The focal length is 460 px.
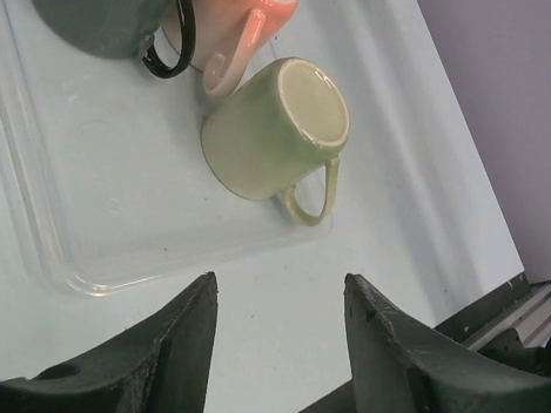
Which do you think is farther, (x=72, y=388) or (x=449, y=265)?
(x=449, y=265)

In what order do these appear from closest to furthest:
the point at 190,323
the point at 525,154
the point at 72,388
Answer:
the point at 72,388, the point at 190,323, the point at 525,154

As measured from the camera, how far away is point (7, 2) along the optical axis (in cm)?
30.9

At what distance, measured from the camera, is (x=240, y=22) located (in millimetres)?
357

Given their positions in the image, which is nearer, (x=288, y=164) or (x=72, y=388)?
(x=72, y=388)

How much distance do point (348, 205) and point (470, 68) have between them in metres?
0.50

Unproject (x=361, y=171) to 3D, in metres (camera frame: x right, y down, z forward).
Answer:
(0.094, -0.038, 0.504)

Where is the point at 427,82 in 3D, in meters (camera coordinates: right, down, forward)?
(0.233, -0.190, 0.709)

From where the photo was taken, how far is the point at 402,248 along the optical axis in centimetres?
50.6

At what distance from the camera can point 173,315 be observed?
0.350ft

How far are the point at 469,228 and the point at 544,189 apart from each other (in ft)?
0.69

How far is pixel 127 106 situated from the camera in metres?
0.34

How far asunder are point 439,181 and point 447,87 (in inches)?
8.44

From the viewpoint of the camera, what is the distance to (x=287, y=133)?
1.048ft

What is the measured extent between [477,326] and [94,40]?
0.52 meters

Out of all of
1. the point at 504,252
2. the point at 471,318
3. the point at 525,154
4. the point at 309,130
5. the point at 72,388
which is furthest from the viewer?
the point at 525,154

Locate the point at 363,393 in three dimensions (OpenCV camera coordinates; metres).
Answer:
(0.022, 0.047, 0.111)

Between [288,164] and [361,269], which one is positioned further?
[361,269]

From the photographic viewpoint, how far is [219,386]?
30.6 cm

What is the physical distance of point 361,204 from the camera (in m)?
0.48

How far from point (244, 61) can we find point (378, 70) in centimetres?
30.7

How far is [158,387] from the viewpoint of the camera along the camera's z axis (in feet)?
0.27

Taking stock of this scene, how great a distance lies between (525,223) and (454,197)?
23.2 centimetres
